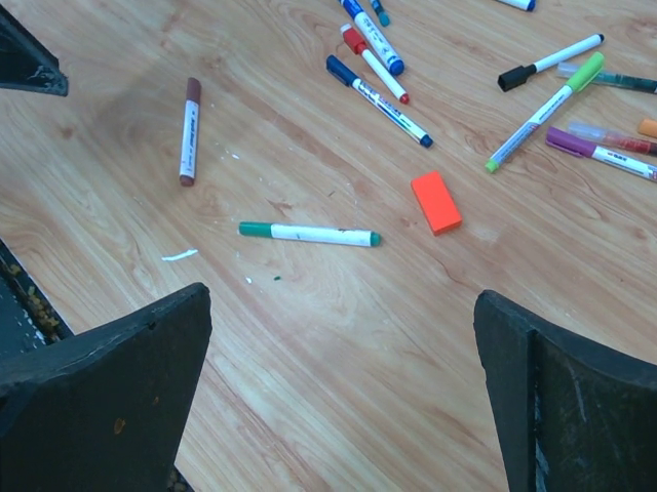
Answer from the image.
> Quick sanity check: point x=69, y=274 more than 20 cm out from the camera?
Yes
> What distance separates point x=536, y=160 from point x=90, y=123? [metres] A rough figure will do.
0.45 m
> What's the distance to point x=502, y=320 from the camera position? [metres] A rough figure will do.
0.12 m
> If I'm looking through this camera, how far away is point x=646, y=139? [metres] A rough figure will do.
0.35 m
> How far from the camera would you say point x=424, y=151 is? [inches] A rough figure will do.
15 in
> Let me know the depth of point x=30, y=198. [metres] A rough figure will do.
0.46 m
